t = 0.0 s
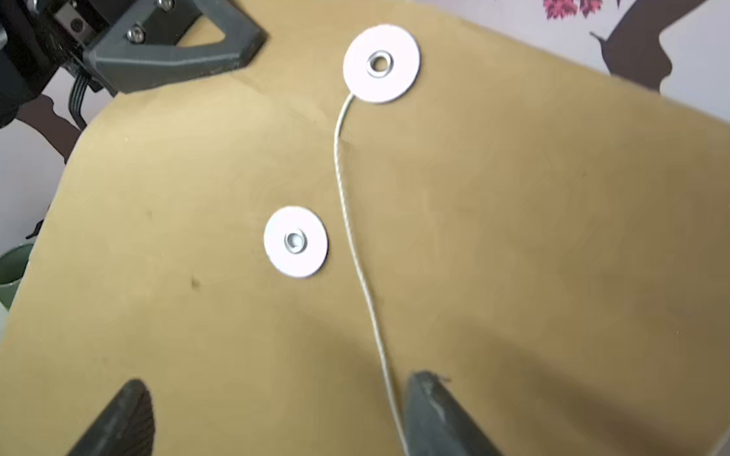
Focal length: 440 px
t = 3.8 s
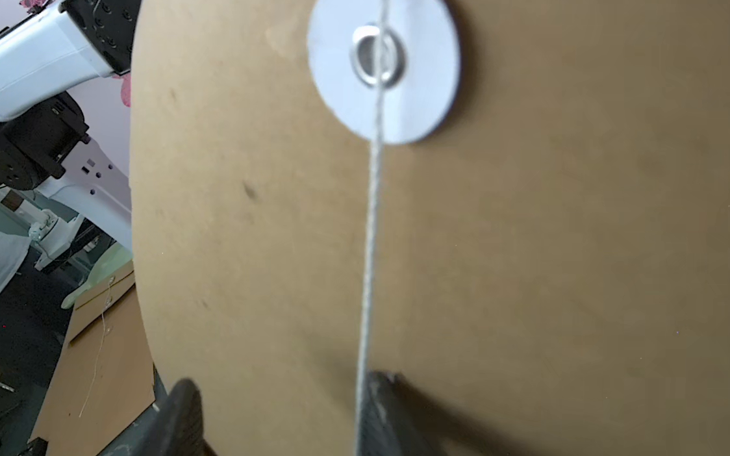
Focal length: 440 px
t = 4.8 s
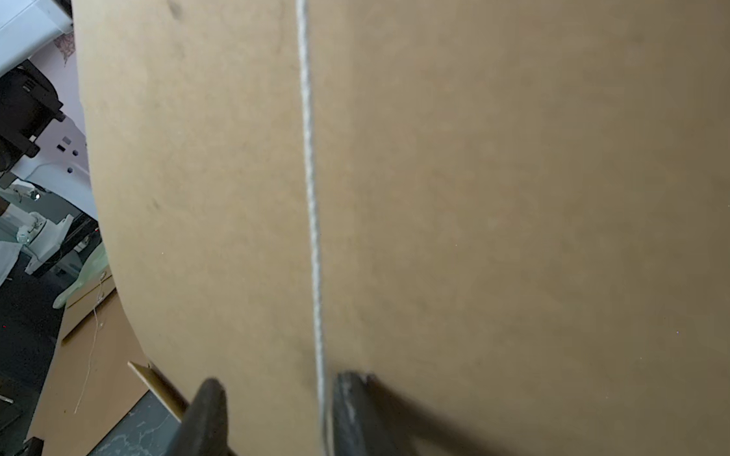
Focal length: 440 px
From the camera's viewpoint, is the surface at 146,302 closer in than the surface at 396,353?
No.
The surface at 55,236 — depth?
Around 1200 millimeters.
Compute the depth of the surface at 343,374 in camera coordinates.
Around 96 millimeters.
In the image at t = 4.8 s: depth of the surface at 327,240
Around 87 millimeters.
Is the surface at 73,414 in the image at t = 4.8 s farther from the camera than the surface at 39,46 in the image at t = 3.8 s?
Yes.
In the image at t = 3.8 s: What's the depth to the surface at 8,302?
Around 1255 millimeters.
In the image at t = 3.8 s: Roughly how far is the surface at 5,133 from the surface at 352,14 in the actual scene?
Around 423 millimeters.
